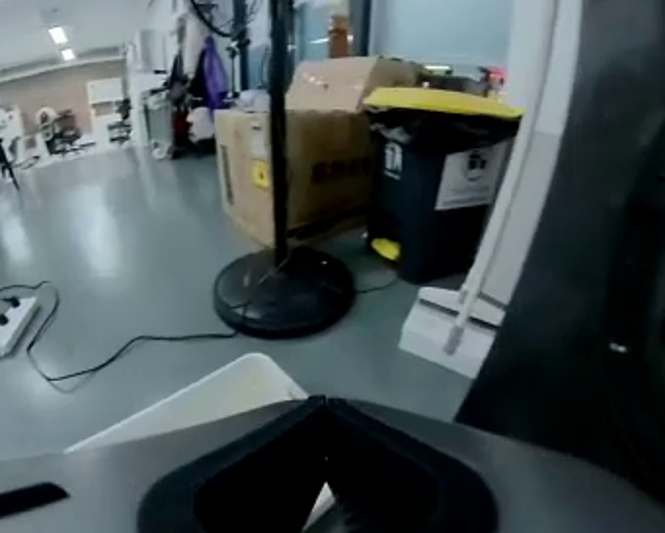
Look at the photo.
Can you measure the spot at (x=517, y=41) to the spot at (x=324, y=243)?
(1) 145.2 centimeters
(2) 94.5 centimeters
2
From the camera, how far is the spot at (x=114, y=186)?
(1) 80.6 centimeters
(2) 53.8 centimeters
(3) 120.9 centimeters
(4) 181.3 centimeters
4
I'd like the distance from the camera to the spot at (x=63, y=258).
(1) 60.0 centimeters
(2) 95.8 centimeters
2
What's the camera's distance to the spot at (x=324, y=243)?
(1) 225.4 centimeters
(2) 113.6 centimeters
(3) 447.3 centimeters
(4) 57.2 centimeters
2
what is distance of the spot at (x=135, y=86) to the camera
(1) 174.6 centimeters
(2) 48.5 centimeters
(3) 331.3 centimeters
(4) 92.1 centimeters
3
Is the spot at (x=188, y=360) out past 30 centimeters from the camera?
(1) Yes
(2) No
1
